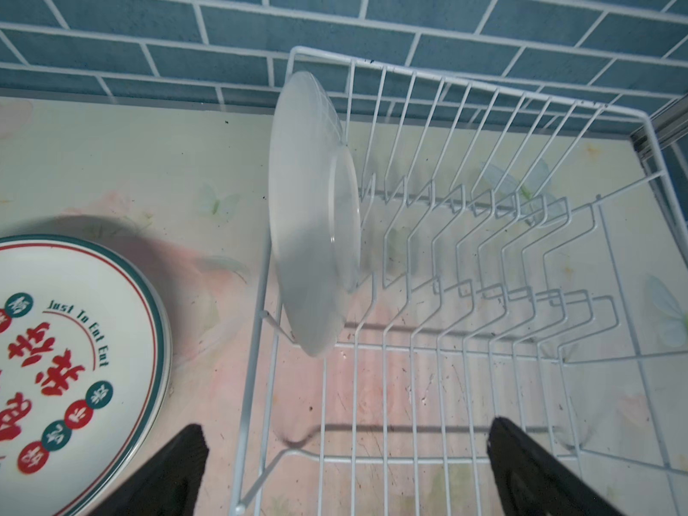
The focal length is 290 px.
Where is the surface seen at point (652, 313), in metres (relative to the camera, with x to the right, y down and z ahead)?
(0.372, 0.062, 0.346)

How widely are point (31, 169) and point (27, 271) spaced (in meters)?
0.114

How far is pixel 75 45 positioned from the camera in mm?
303

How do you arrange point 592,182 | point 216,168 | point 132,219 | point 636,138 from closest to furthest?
1. point 132,219
2. point 216,168
3. point 592,182
4. point 636,138

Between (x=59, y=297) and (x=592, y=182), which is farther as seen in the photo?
(x=592, y=182)

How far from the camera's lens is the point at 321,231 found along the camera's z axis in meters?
0.167

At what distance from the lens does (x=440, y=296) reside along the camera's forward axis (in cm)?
30.4

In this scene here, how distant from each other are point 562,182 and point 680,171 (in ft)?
0.741

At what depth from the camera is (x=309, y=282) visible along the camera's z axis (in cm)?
16.0

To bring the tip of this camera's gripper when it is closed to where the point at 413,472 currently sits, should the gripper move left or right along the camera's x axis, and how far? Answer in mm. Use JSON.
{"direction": "right", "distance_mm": 62}

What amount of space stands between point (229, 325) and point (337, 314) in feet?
0.405

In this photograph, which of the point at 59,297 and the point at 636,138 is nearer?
the point at 59,297

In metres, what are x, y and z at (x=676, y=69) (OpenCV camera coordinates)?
(0.424, -0.226, 0.381)

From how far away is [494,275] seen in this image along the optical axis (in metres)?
0.327

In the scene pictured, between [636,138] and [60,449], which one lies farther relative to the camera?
[636,138]

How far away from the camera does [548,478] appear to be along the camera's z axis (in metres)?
0.066

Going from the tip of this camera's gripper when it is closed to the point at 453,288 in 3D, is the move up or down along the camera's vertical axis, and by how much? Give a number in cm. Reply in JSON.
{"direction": "up", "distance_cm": 2.2}

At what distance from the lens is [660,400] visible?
0.308 metres

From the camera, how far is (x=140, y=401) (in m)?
0.215

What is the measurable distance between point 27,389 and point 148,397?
0.097m

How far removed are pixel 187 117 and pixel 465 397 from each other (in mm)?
408

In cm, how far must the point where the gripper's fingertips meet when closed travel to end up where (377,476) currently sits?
19.5

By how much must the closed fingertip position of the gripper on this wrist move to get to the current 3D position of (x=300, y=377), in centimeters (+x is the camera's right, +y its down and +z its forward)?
(-3.8, 4.7, 16.7)

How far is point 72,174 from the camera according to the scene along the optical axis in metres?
0.292

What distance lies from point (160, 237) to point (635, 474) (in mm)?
515

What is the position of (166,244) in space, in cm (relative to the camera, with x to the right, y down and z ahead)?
(-17.1, -1.1, 28.1)

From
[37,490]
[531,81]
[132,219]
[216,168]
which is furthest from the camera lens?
[531,81]
